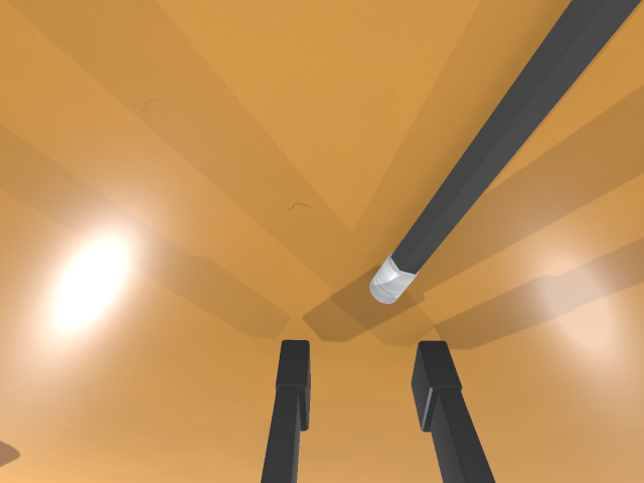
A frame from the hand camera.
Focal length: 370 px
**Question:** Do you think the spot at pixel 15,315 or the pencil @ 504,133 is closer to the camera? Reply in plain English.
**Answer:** The nearer one is the pencil @ 504,133.

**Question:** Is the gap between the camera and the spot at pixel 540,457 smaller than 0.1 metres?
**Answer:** no

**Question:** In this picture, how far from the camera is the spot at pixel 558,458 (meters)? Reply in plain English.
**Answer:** Estimated at 0.184 metres.

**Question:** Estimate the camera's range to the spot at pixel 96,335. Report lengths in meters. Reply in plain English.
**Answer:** Roughly 0.117 metres.

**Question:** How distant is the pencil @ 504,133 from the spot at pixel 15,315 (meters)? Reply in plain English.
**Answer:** Close to 0.135 metres.

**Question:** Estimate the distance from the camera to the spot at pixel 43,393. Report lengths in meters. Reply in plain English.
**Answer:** Depth: 0.155 metres.

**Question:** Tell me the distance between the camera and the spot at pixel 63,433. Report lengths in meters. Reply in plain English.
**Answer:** Somewhere near 0.194 metres.

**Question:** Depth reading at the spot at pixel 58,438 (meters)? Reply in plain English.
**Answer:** 0.201 metres or so.

